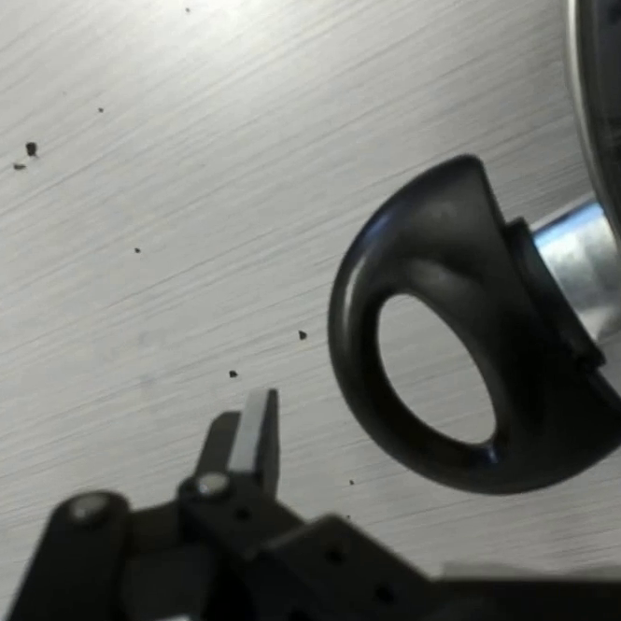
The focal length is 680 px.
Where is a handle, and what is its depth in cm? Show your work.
Position in the image: (435, 250)
Opposite edges: (376, 212), (537, 486)
Size in pixels = √((537 − 376)² + (486 − 212)²) = 318 px
Real size ≈ 8.2 cm
Depth = focal length × real size ÷ size in pixels = 680 × 8.2 ÷ 318 = 17.5 cm
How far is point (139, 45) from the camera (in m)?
0.27
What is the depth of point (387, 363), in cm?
29.1
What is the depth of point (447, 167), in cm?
16.0
